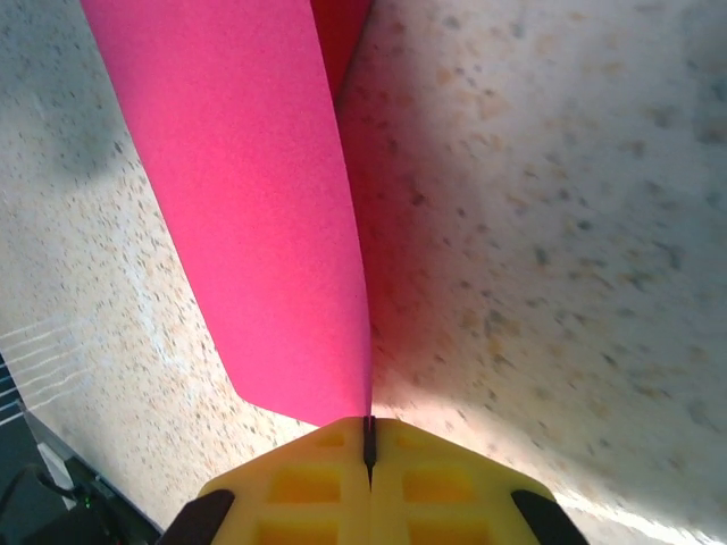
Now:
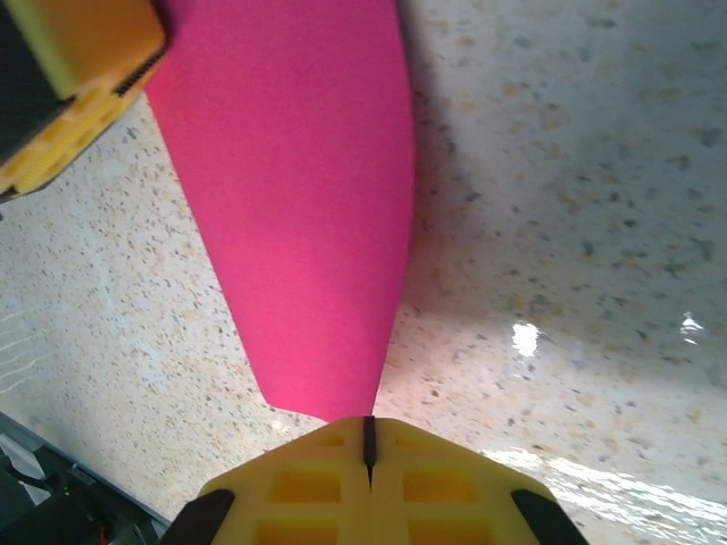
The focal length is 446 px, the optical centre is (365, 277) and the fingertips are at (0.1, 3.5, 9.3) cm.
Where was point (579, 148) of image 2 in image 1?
[522, 138]
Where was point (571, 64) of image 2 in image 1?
[505, 42]
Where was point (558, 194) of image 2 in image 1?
[504, 193]
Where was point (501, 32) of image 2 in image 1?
[431, 13]
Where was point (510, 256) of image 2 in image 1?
[461, 266]
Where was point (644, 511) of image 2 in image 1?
out of view
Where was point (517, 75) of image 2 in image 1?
[450, 60]
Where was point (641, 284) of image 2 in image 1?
[603, 298]
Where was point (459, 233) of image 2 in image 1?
[408, 242]
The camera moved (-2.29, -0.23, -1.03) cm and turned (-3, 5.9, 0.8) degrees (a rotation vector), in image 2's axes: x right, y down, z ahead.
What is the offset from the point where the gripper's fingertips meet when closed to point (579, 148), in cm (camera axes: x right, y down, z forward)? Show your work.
Same point in image 1: (522, 138)
Lens distortion: small
Without the rotation = (522, 138) rotated by (3, -5.9, -0.8) degrees = (472, 115)
Parallax in x = 472 - 579 = -107 px
Pixels from centre = 472 - 365 = 107 px
Depth = (focal length × move right - pixels from centre × move ahead) / parallax = (446 × (-2.29) - 107 × (-1.03)) / (-107) = (-1021.34 - (-110.21)) / (-107) = -911.13 / (-107) = 8.5 cm
Right of the camera = (x - centre x) × depth / focal length = (579 - 365) × 8.5 / 446 = 4.1 cm
Down from the camera = (y - centre y) × depth / focal length = (148 - 277) × 8.5 / 446 = -2.5 cm
Offset = (right, down, depth) - fingertips = (4.1, -2.5, 8.5) - (0.1, 3.5, 9.3) = (4.0, -6.0, -0.8) cm
Between the fingers? no
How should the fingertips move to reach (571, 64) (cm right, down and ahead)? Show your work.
Same point in image 1: (505, 42)
Lens distortion: small
Without the rotation = (505, 42) rotated by (3, -5.9, -0.8) degrees = (456, 16)
Parallax in x = 456 - 571 = -115 px
Pixels from centre = 456 - 365 = 91 px
Depth = (focal length × move right - pixels from centre × move ahead) / parallax = (446 × (-2.29) - 91 × (-1.03)) / (-115) = (-1021.34 - (-93.73)) / (-115) = -927.61 / (-115) = 8.1 cm
Right of the camera = (x - centre x) × depth / focal length = (571 - 365) × 8.1 / 446 = 3.7 cm
Down from the camera = (y - centre y) × depth / focal length = (64 - 277) × 8.1 / 446 = -3.9 cm
Offset = (right, down, depth) - fingertips = (3.7, -3.9, 8.1) - (0.1, 3.5, 9.3) = (3.6, -7.4, -1.2) cm
Between the fingers? no
